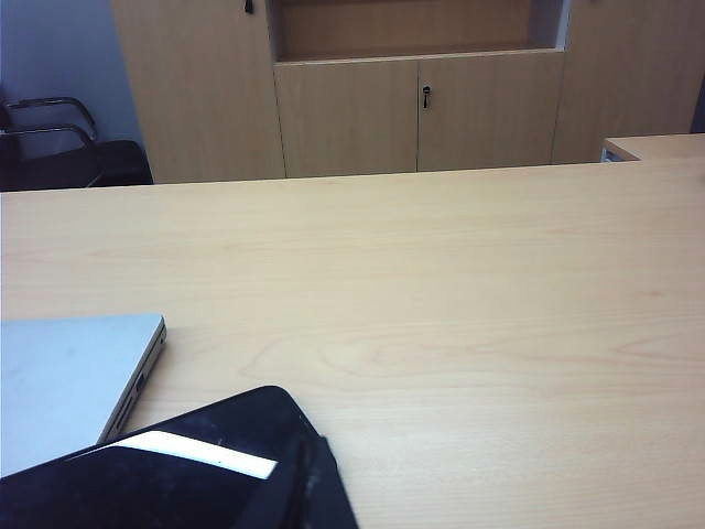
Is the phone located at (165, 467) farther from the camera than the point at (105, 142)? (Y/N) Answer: N
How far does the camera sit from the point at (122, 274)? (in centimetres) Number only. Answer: 48.6
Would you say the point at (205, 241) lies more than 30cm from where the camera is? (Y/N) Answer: Y
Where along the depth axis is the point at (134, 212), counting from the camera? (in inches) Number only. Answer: 24.9
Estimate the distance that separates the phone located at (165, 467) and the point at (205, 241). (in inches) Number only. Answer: 12.8
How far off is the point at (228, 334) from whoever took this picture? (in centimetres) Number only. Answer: 39.1
